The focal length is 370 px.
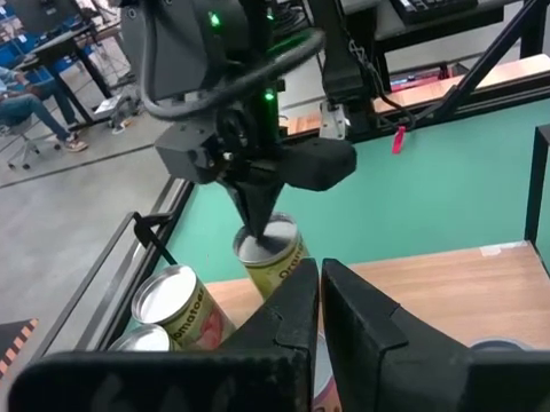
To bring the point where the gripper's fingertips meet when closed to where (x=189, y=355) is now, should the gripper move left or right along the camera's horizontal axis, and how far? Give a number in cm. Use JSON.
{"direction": "left", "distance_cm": 2.1}

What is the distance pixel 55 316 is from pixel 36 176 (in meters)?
2.44

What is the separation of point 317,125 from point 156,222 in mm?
379

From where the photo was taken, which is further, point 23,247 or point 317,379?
point 23,247

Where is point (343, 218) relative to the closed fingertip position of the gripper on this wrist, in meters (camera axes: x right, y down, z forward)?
(0.089, -0.002, 0.444)

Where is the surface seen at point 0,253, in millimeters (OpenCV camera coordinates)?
(-2152, 373, 2937)

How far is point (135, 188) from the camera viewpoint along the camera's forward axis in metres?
2.95

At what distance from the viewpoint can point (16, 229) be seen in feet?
10.35

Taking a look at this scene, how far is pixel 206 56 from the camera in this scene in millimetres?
216

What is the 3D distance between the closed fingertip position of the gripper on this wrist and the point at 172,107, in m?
0.17

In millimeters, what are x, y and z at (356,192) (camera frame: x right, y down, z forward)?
(130, -21, 585)

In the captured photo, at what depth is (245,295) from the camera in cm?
44.7

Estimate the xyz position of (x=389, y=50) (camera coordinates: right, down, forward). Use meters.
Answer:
(0.295, -0.402, 0.951)

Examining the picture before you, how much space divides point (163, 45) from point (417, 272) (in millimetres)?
318

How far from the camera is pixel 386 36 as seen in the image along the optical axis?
92.6 cm

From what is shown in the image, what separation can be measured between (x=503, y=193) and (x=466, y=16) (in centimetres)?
59.7

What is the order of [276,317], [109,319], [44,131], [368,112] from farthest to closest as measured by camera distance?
[44,131], [368,112], [109,319], [276,317]

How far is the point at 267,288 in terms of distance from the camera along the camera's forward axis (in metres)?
0.37

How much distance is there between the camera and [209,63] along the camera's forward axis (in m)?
0.22

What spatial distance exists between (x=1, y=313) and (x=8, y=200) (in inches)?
72.10

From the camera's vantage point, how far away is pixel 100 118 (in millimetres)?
4355

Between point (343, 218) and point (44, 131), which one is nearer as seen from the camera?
point (343, 218)

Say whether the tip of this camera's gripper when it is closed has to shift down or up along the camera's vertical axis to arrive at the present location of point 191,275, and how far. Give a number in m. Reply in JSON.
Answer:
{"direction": "down", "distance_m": 0.047}

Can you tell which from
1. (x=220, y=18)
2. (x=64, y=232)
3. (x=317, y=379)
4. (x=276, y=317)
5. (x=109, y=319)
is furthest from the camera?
(x=64, y=232)

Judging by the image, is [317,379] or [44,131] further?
[44,131]

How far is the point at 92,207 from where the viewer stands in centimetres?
297.1

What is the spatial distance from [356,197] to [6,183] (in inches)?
185.81
